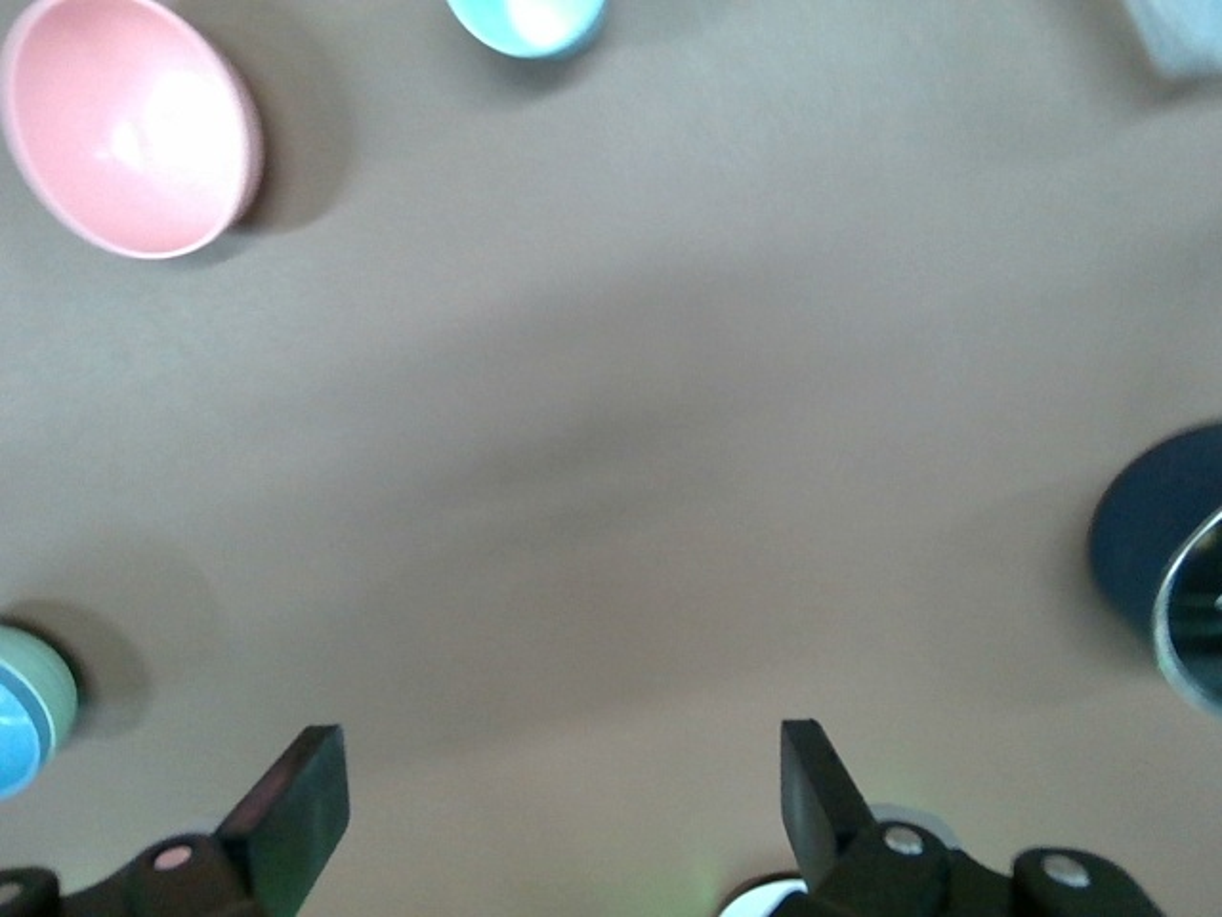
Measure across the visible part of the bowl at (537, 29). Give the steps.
Physical size ≈ 6.6 cm
Edges: (468, 29), (598, 29)
Size in pixels = 598 − 468 = 130 px
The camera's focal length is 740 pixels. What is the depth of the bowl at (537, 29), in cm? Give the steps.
Distance from the camera = focal length × physical size ÷ size in pixels = 740 × 6.6 ÷ 130 = 37.6 cm
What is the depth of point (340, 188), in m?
0.445
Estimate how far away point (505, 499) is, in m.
0.512
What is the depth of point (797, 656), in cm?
53.4
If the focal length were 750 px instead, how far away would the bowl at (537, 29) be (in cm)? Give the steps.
Distance from the camera = focal length × physical size ÷ size in pixels = 750 × 6.6 ÷ 130 = 38.1 cm
